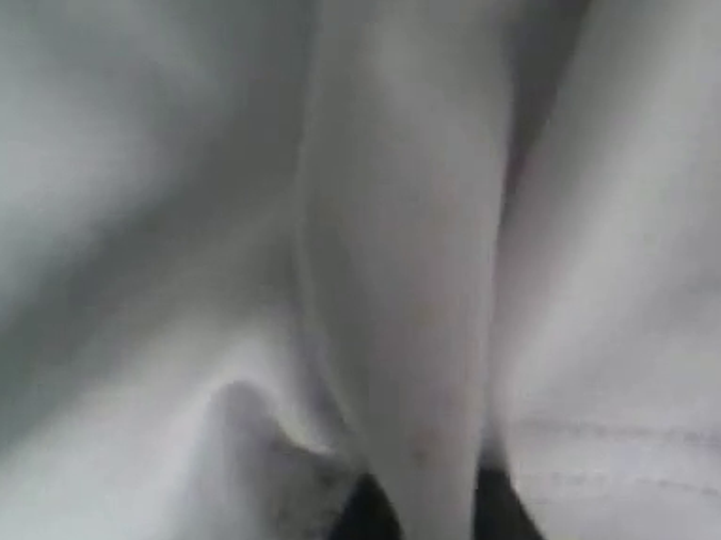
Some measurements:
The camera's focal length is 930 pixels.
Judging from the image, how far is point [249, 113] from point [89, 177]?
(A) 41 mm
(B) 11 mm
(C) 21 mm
(C) 21 mm
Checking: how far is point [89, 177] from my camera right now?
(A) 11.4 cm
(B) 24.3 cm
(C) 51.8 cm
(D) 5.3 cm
(A) 11.4 cm
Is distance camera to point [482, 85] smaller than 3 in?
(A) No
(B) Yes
(A) No
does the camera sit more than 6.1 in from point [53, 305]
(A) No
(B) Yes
(A) No
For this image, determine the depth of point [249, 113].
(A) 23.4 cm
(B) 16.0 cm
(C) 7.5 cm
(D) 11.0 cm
(D) 11.0 cm
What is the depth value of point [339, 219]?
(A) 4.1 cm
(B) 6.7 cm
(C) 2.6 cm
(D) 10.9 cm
(D) 10.9 cm
